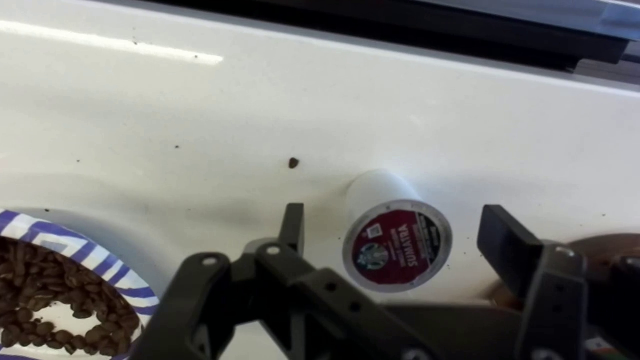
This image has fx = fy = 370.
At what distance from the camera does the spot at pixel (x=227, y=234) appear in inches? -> About 8.1 inches.
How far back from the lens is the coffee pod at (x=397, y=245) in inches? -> 6.4 inches.
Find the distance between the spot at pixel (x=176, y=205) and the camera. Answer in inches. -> The spot at pixel (x=176, y=205) sits about 7.7 inches away.
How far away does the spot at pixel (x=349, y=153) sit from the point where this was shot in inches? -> Around 7.4 inches.
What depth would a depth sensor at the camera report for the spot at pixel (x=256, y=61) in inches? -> Around 6.5 inches.
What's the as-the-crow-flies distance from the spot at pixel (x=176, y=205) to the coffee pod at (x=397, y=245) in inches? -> About 4.6 inches apart.
